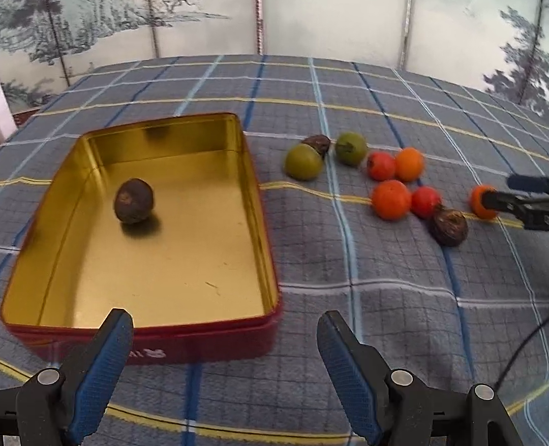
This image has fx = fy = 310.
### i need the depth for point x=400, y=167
It's 0.314 m away.

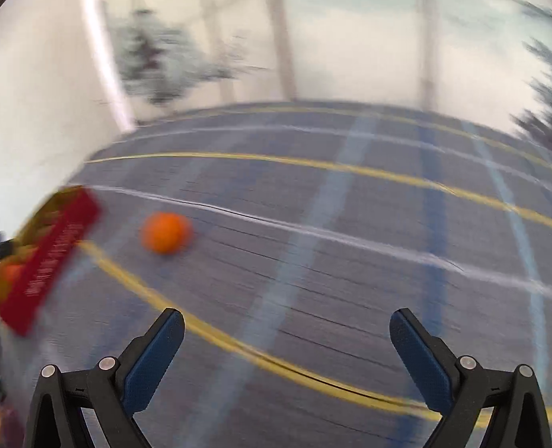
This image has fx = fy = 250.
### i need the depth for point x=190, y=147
It's 0.404 m away.

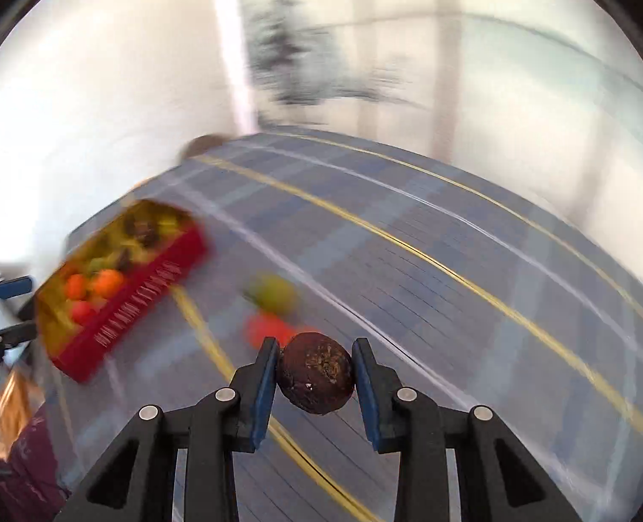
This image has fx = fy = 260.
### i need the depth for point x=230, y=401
It's 0.067 m away.

